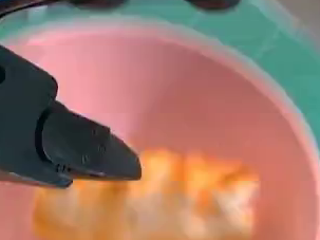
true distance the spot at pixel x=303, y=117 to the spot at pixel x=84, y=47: 22.3 cm
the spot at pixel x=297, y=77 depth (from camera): 41.9 cm
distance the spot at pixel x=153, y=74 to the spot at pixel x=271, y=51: 22.4 cm
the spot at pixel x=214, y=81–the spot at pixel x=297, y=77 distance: 20.1 cm
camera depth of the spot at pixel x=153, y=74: 26.5 cm
